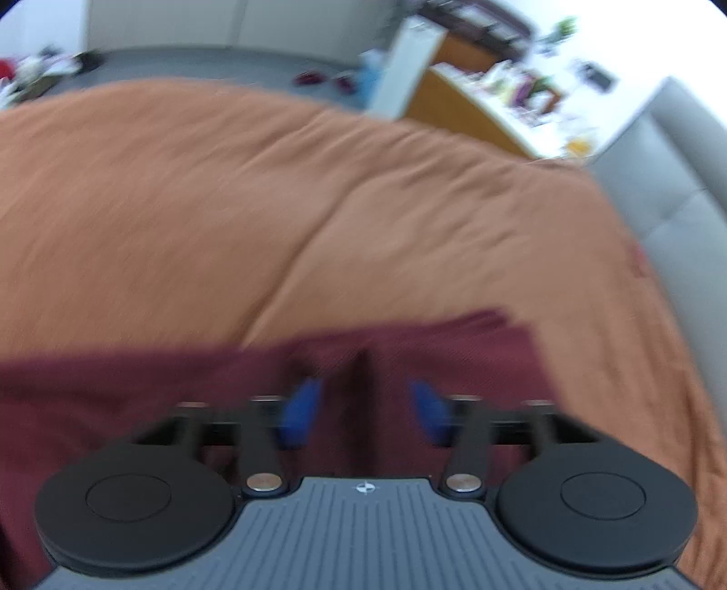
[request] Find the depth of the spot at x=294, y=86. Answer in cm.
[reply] Approx. 179.3 cm.
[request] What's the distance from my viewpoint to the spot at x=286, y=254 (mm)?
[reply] Approx. 252 mm.
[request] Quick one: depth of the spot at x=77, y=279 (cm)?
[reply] Approx. 17.6 cm.
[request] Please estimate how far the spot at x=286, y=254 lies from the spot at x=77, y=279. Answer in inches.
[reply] Approx. 6.5 in.
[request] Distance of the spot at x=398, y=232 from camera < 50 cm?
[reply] Yes.
